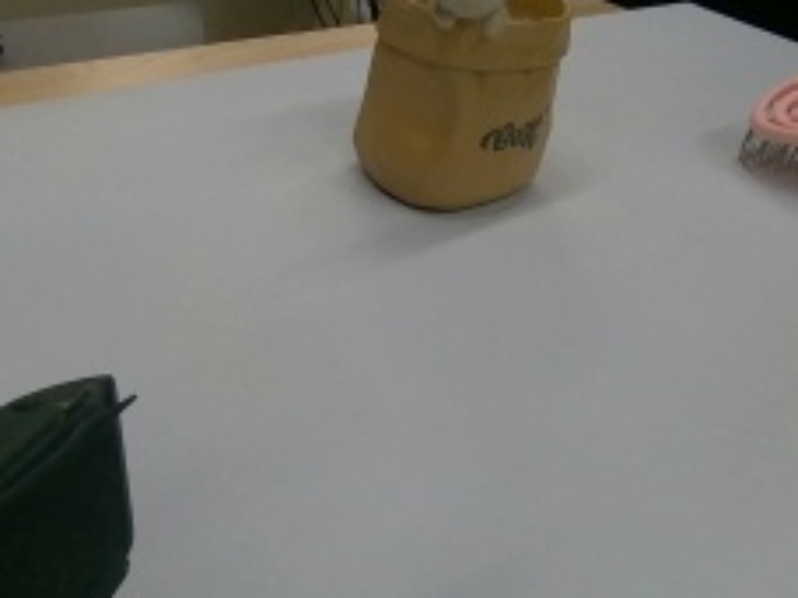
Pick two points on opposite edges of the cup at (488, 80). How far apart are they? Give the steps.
Physical size ≈ 7.5 cm
Opposite edges: (373, 56), (554, 94)
Apparent size = √((554 − 373)² + (94 − 56)²) = 185 px
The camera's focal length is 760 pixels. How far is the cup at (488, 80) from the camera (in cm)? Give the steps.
Depth = focal length × physical size / apparent size = 760 × 7.5 / 185 = 30.8 cm
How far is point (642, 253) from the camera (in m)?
0.315
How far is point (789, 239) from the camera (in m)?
0.339
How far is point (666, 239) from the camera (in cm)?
32.6
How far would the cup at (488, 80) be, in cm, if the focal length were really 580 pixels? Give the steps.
Depth = focal length × physical size / apparent size = 580 × 7.5 / 185 = 23.5 cm
